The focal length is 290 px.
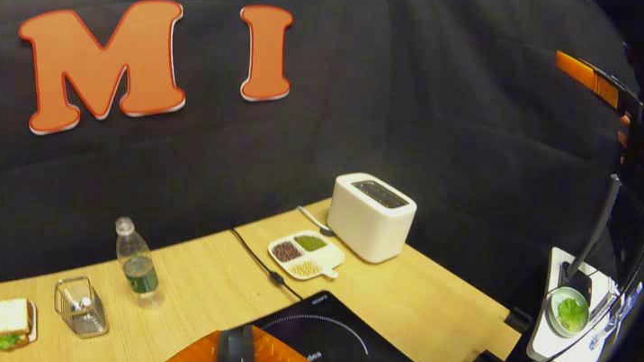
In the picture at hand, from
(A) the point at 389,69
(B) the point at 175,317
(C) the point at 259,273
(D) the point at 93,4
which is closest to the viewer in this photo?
(D) the point at 93,4

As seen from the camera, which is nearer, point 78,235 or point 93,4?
point 93,4

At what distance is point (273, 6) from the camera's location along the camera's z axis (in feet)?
1.686

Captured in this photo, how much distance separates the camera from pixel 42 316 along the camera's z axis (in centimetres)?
29.5

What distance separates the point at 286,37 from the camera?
584 mm

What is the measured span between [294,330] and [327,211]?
515 mm

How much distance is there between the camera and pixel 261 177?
0.791 meters

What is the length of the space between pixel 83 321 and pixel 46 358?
0.119 meters

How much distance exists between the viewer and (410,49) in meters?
0.900

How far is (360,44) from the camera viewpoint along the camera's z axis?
74.6cm

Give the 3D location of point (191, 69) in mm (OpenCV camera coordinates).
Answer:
(-242, -257, 489)

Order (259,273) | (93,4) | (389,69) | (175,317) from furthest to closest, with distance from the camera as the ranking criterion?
(389,69), (259,273), (175,317), (93,4)

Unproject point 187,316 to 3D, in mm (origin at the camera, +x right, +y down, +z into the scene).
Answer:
(-230, 288, 434)

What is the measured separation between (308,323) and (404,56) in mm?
945

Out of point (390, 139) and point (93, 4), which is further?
point (390, 139)

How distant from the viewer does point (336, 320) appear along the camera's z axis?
0.433 metres

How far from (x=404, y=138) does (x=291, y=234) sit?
535mm

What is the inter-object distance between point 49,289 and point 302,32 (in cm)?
89.5

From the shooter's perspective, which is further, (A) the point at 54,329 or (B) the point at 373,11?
(B) the point at 373,11

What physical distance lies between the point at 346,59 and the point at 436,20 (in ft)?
1.517

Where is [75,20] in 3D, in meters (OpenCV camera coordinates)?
(-0.370, -0.322, 0.271)

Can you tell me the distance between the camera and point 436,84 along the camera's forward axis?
0.876 meters

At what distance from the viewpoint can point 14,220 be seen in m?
0.356
